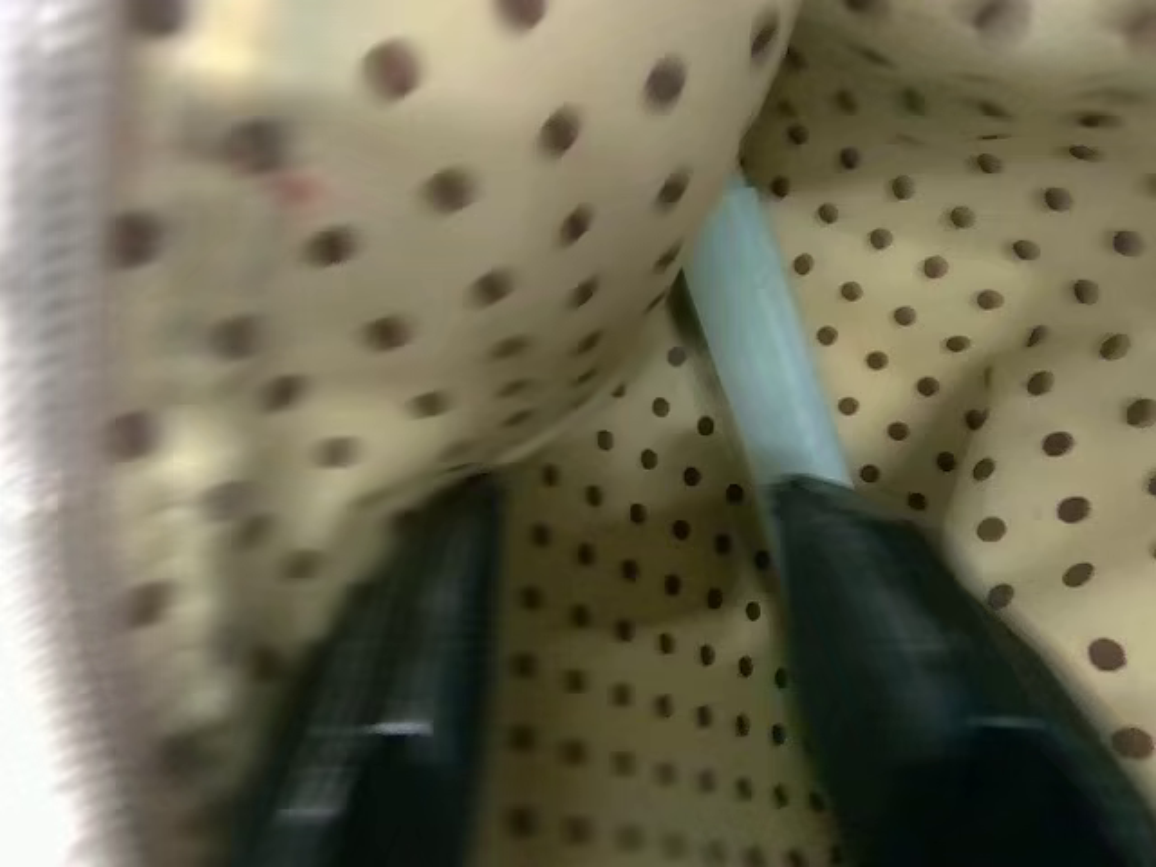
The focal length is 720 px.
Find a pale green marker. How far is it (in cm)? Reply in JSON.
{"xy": [759, 371], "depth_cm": 10.8}
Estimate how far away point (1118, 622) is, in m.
0.090
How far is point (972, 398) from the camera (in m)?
0.108
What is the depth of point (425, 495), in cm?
9.1
